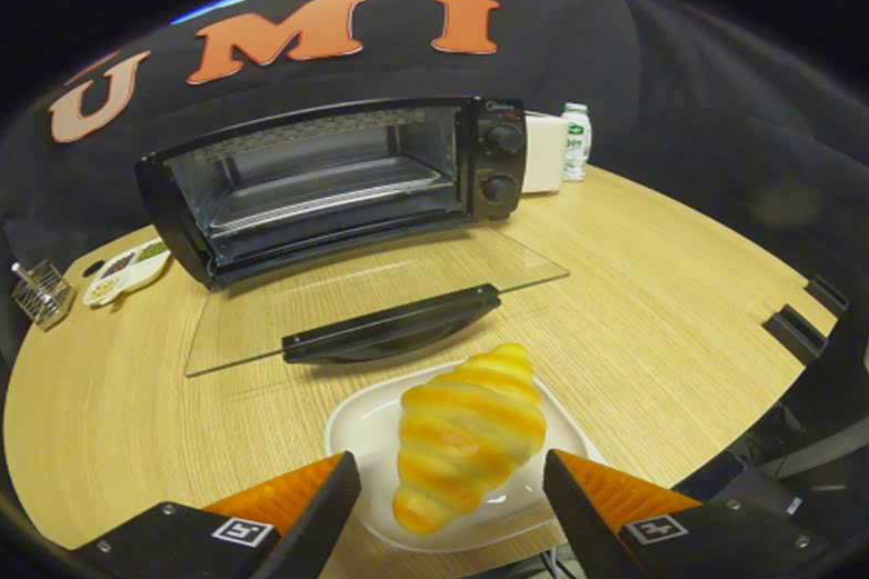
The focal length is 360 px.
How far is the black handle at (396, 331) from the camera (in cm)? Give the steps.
Real span: about 15.1 cm
Edges: (285, 361), (501, 303)
Span in the image = sqrt((501 - 285)^2 + (361 - 303)^2) = 224 px
Distance from the camera = focal length * real span / span in the image = 360 * 15.1 / 224 = 24.3 cm
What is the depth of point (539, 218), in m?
0.425
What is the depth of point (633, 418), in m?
0.225
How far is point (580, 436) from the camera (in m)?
0.202
